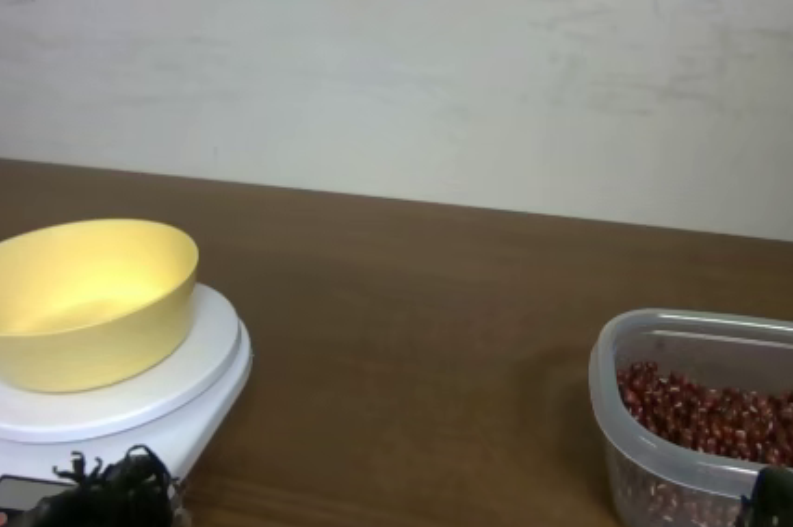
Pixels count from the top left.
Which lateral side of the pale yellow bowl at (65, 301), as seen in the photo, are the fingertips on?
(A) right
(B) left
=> (A)
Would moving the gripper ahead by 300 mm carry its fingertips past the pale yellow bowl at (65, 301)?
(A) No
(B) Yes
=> (B)
